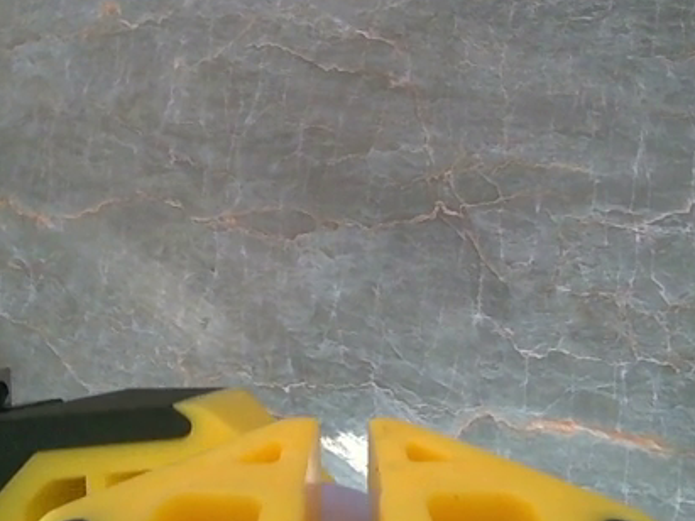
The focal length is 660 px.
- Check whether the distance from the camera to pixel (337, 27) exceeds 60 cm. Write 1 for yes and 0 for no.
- 0
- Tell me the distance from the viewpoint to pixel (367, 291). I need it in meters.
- 0.327 m
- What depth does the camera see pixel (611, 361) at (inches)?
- 10.8 in
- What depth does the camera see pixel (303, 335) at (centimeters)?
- 34.3 cm
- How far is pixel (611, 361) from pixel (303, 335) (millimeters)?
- 147 mm
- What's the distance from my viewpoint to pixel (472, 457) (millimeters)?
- 80 mm
